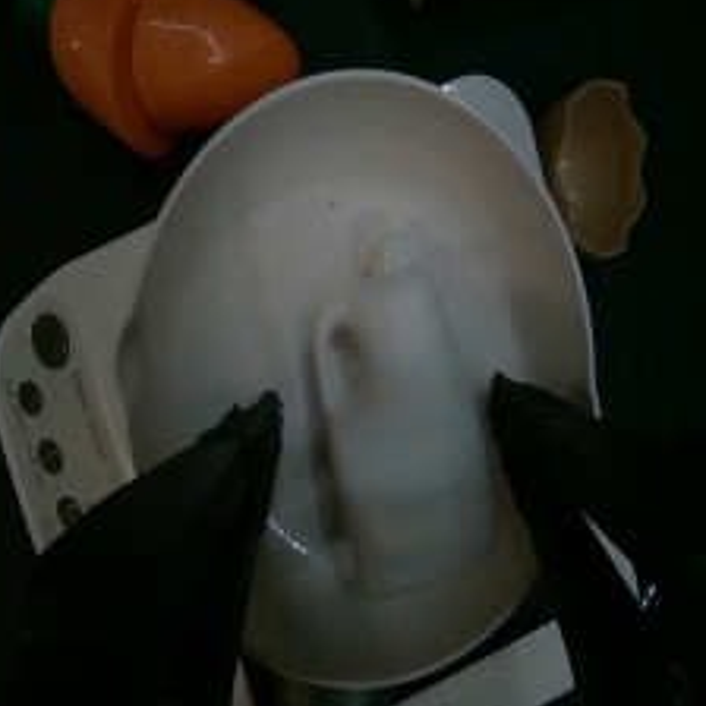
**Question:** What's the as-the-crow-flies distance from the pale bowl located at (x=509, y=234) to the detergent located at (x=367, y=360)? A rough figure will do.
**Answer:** 46 mm

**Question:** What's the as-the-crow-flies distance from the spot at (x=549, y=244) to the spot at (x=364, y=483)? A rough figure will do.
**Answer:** 66 mm

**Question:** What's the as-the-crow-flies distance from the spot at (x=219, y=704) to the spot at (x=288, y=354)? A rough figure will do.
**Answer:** 68 mm

